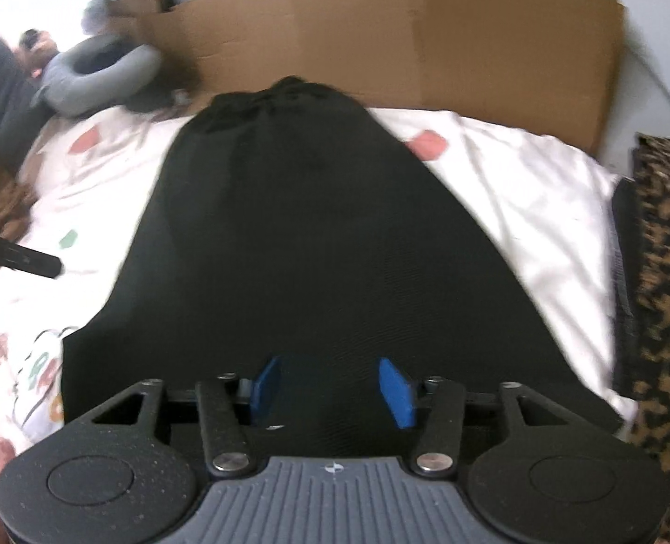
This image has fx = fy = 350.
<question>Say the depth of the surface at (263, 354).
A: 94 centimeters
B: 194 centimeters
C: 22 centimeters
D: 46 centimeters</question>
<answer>C</answer>
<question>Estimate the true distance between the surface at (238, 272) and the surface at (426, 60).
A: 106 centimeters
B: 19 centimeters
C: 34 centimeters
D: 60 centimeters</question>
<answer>C</answer>
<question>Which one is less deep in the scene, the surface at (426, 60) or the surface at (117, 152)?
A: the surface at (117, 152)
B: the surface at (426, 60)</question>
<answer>B</answer>
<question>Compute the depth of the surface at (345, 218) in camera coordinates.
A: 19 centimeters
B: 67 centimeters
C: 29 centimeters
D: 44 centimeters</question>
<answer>C</answer>
